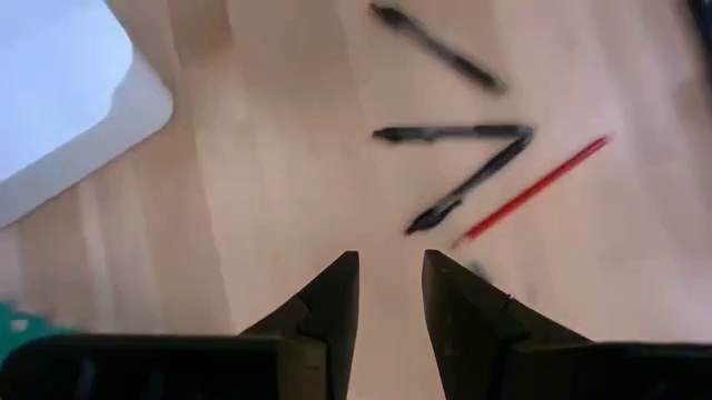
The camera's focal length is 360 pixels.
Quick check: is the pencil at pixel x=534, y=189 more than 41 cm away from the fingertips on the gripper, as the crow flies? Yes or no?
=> no
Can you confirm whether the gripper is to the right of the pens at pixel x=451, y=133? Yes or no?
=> no
